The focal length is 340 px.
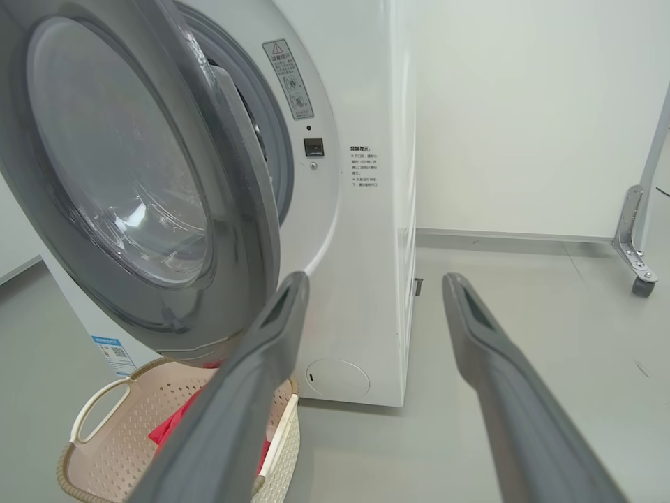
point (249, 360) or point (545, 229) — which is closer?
point (249, 360)

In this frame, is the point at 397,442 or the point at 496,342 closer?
the point at 496,342

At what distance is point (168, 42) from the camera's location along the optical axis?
0.210m

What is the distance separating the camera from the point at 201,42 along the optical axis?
361 mm

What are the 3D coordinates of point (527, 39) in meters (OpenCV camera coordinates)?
(0.405, -0.447, 0.711)

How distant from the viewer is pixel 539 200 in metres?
0.864

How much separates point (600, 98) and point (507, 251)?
1.460 ft

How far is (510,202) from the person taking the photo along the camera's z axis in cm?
89.0

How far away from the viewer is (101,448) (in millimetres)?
459

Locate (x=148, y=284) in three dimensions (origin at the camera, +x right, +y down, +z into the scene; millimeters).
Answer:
(-240, 43, 454)

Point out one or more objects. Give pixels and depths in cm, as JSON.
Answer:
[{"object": "white washing machine", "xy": [361, 231], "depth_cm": 40.5}, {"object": "basket", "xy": [117, 425], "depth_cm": 48.9}]

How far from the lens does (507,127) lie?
80.6cm

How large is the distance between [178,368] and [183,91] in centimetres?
46.6

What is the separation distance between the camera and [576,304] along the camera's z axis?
75.6cm

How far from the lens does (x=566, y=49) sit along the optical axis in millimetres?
698

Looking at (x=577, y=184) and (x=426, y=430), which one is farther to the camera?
(x=577, y=184)

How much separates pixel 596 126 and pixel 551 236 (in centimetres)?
28.8

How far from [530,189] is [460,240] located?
0.278 metres
